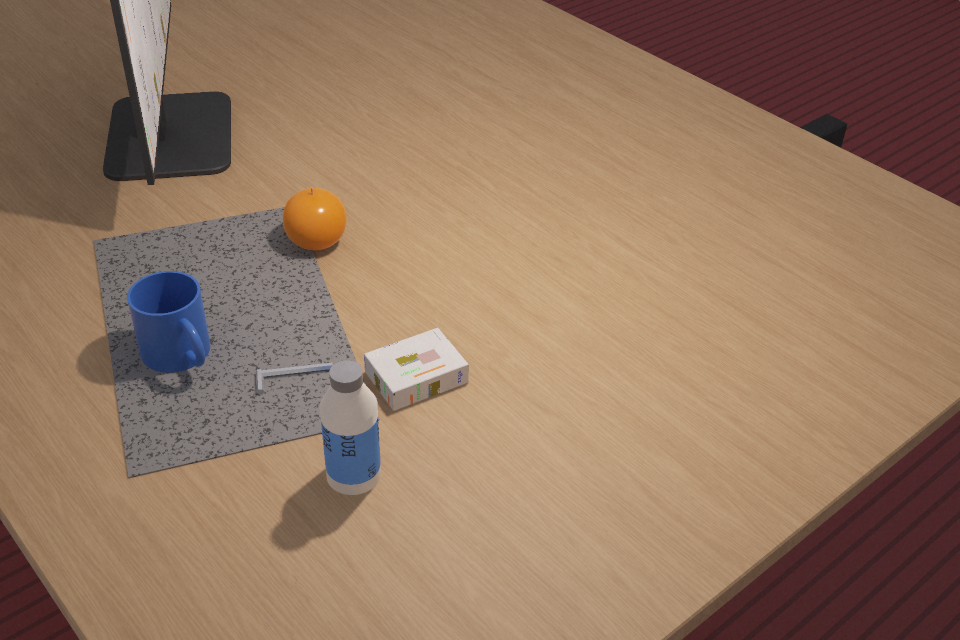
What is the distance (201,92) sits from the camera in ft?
5.417

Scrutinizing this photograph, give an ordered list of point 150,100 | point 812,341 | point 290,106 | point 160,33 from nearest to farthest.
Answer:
point 812,341
point 150,100
point 160,33
point 290,106

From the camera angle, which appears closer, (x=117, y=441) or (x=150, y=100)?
(x=117, y=441)

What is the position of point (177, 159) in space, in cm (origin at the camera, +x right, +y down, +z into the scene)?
(-41.4, -22.0, 150.7)

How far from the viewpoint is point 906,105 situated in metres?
3.257

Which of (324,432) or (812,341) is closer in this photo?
(324,432)

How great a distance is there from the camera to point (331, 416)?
39.77 inches

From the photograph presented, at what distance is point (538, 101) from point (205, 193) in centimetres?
52.6

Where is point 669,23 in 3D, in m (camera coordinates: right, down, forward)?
(0.627, -0.982, 3.647)

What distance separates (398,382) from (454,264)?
9.83 inches

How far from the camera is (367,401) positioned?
1.015 m

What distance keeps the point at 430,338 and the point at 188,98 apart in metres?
0.670

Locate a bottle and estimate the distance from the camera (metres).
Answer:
(350,431), 1.014 metres

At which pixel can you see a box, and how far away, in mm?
[416,368], 1170 mm

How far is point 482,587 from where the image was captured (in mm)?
991

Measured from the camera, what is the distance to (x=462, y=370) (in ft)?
3.866

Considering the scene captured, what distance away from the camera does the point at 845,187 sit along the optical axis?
1.510m

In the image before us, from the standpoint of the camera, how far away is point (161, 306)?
1.223m

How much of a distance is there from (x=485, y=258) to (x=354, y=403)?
41.1cm
